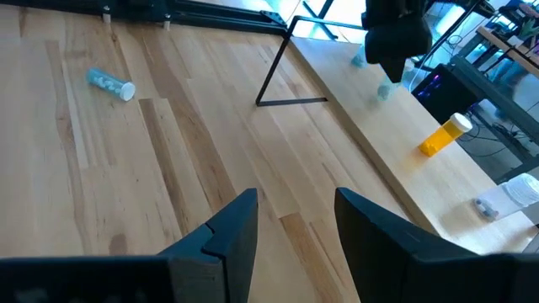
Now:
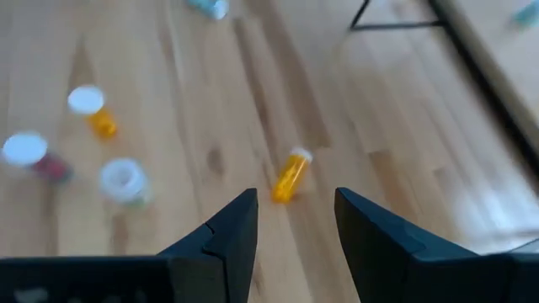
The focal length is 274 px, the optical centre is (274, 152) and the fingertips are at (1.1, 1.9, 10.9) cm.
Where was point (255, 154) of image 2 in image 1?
[165, 233]
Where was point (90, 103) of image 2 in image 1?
out of view
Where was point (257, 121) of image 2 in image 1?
[167, 198]
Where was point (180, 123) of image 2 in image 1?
[78, 209]
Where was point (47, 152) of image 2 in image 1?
out of view
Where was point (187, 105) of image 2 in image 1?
[87, 189]
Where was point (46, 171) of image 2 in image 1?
out of view
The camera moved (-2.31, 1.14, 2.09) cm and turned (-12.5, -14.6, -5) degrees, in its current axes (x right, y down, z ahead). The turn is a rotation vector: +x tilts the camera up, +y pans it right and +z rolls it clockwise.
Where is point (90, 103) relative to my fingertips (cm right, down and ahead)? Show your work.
Match in image 1: out of view, so can't triangulate
Estimated depth ≈ 24.5 cm
Right of the camera ≈ -16.7 cm
Down from the camera ≈ -4.5 cm
Offset = (right, down, depth) - fingertips = (-16.7, -4.5, 24.5) - (1.1, 1.9, 10.9) = (-17.8, -6.4, 13.6) cm
Between the fingers? no
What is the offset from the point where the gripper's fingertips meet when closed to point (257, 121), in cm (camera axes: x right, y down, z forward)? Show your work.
Match in image 1: (167, 198)
Lens distortion: small, but the point shifts too little to triangulate reliably
Estimated depth ≈ 34.6 cm
Right of the camera = (x - centre x) * depth / focal length = (257 - 274) * 34.6 / 274 = -2.1 cm
Down from the camera = (y - centre y) * depth / focal length = (121 - 152) * 34.6 / 274 = -3.9 cm
Offset = (right, down, depth) - fingertips = (-2.1, -3.9, 34.6) - (1.1, 1.9, 10.9) = (-3.2, -5.8, 23.7) cm
Between the fingers? no
